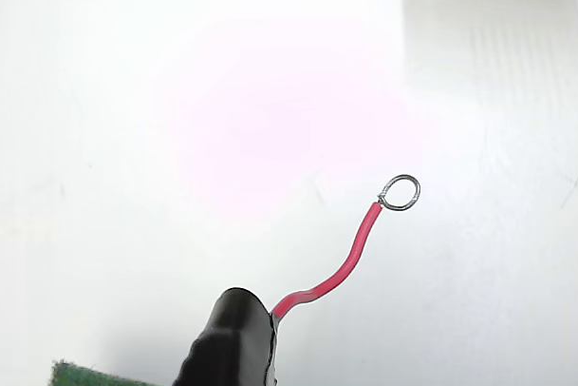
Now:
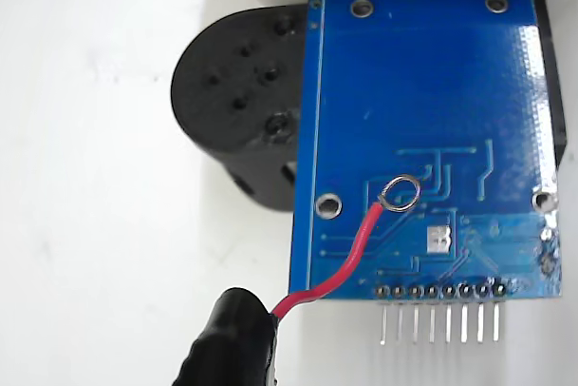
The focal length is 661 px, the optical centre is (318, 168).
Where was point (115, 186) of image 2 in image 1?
out of view
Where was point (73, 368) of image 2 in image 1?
[158, 51]
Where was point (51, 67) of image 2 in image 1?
out of view
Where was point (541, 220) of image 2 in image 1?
out of view
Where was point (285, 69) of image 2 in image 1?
out of view
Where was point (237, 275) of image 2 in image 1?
out of view
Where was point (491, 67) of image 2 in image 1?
out of view
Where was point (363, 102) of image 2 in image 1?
out of view
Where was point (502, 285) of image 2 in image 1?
out of view
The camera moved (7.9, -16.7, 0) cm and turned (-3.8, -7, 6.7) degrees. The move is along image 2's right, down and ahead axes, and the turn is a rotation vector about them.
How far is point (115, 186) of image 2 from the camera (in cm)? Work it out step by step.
Match in image 1: out of view, so can't triangulate
Depth by eye ≈ 32.7 cm
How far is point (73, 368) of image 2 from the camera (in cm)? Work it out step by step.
Match in image 1: (158, 51)
Lens distortion: too large to triangulate
Depth by eye ≈ 29.4 cm
